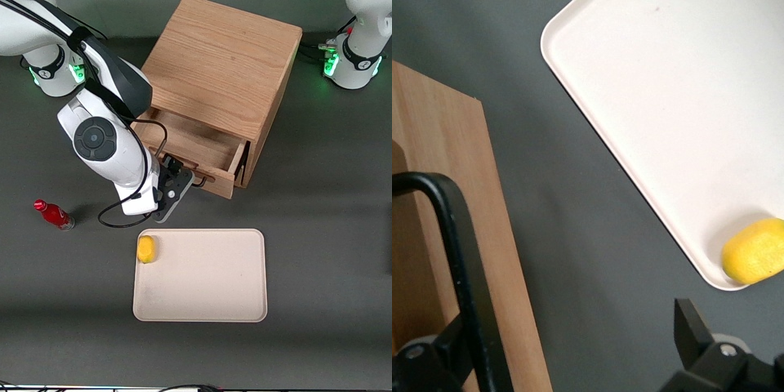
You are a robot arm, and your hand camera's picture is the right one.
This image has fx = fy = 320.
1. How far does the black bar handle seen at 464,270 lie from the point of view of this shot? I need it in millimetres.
~115 mm.
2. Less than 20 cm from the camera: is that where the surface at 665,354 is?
Nope.
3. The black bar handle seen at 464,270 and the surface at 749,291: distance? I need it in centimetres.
~34.1 cm.
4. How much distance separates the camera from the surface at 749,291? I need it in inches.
~13.9 in.
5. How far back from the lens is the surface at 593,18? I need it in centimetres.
~37.2 cm.
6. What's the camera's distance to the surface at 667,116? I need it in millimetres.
~359 mm.
